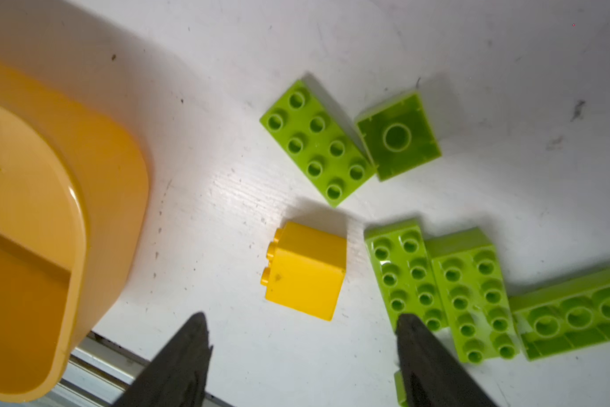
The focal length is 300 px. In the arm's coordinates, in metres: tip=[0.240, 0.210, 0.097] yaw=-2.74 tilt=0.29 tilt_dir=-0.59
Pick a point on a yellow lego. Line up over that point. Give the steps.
Yellow lego: at (307, 253)
Going straight down, the gripper lands at: (319, 212)
Gap right in the picture ~ -0.003 m
Gap up in the picture ~ -0.011 m
Picture right, in the arm's axes = (cos(yaw), sin(yaw)) = (cos(-2.74), sin(-2.74)) = (-0.920, -0.391)
Picture up, in the arm's axes = (-sin(yaw), cos(yaw)) = (0.391, -0.920)
Move = gap right * picture right + gap up * picture up = -0.003 * (-0.920, -0.391) + (-0.011) * (0.391, -0.920) = (-0.002, 0.011) m
Goal = tip + move = (0.240, 0.210) + (-0.002, 0.011) = (0.238, 0.221) m
Length of the move = sqrt((-0.002)**2 + 0.011**2) = 0.011 m
Lined up before the move (within 0.02 m)? 0.011 < 0.02, so yes
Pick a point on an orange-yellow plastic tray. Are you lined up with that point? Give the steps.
Orange-yellow plastic tray: at (0, 263)
Going straight down, the gripper lands at: (319, 212)
Gap right in the picture ~ -0.231 m
Gap up in the picture ~ -0.048 m
Picture right, in the arm's axes = (cos(yaw), sin(yaw)) = (cos(-2.74), sin(-2.74)) = (-0.920, -0.391)
Picture up, in the arm's axes = (-sin(yaw), cos(yaw)) = (0.391, -0.920)
Move = gap right * picture right + gap up * picture up = -0.231 * (-0.920, -0.391) + (-0.048) * (0.391, -0.920) = (0.194, 0.134) m
Goal = tip + move = (0.240, 0.210) + (0.194, 0.134) = (0.434, 0.344) m
Length of the move = sqrt(0.194**2 + 0.134**2) = 0.236 m
Lined up (within 0.02 m)? 0.236 >= 0.02, so no
